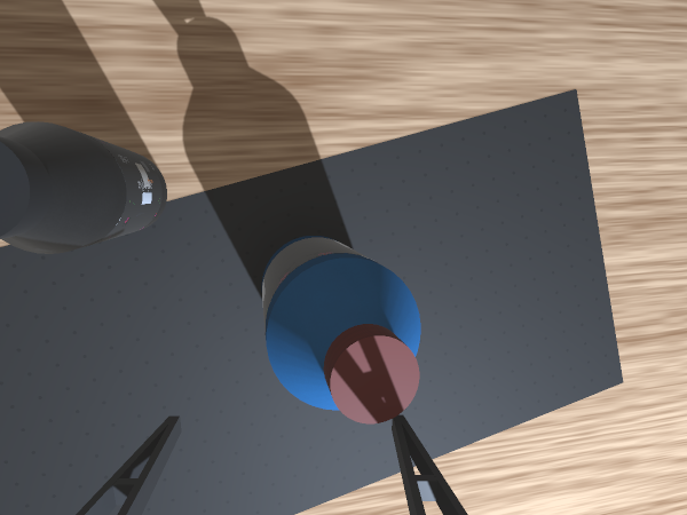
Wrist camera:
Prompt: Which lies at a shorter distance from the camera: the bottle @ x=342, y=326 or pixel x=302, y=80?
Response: the bottle @ x=342, y=326

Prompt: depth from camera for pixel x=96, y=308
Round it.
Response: 10 inches

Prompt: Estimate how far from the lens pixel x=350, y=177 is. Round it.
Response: 11 inches

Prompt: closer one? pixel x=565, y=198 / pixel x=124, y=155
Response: pixel x=124, y=155

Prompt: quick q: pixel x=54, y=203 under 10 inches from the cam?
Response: yes

